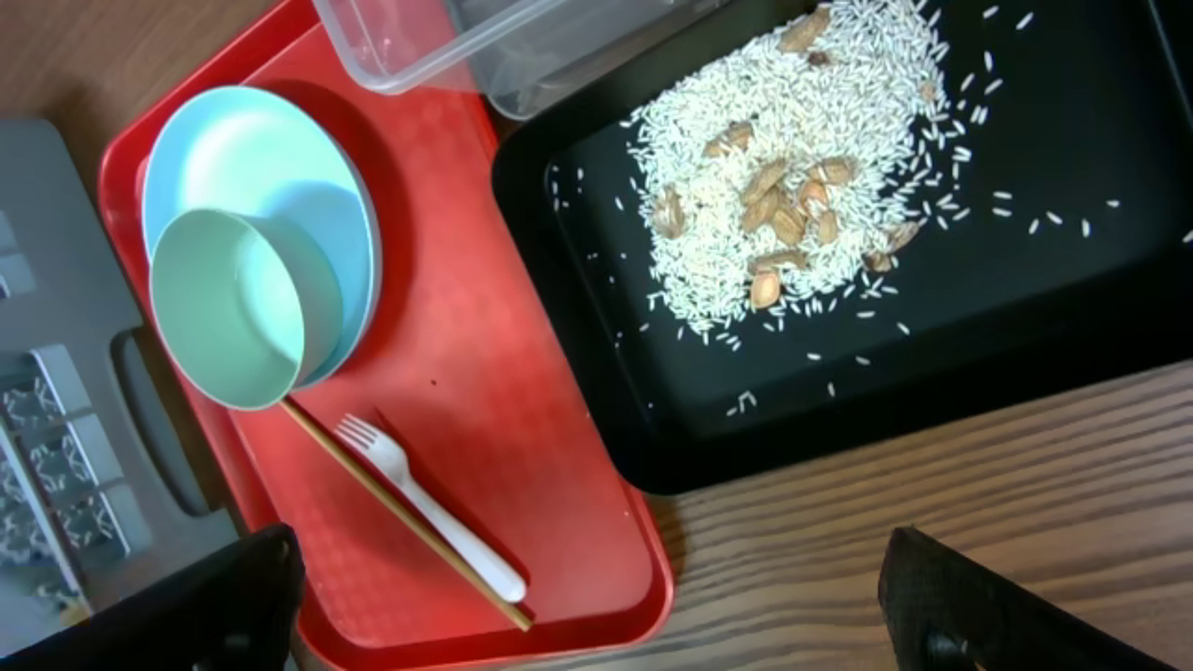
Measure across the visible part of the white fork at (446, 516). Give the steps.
Real size ≈ 16.0 cm
Edge pixels: (346, 418), (525, 594)
Size in the image = √((525 − 346)² + (594 − 418)²) = 251 px
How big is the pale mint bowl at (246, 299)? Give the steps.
Real size ≈ 11.8 cm
Edge pixels: (246, 217), (246, 409)
Size in the image = 409 − 217 = 192 px
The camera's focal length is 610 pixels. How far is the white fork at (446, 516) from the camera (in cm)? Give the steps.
Distance from the camera = focal length × real size ÷ size in the image = 610 × 16.0 ÷ 251 = 38.9 cm
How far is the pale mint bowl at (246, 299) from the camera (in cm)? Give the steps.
Distance from the camera = focal length × real size ÷ size in the image = 610 × 11.8 ÷ 192 = 37.5 cm
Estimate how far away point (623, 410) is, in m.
0.315
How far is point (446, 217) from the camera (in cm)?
33.8
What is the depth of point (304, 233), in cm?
36.1
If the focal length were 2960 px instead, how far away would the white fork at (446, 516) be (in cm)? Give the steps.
Distance from the camera = focal length × real size ÷ size in the image = 2960 × 16.0 ÷ 251 = 188.7 cm
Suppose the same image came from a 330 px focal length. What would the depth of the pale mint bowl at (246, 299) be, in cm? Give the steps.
Distance from the camera = focal length × real size ÷ size in the image = 330 × 11.8 ÷ 192 = 20.3 cm
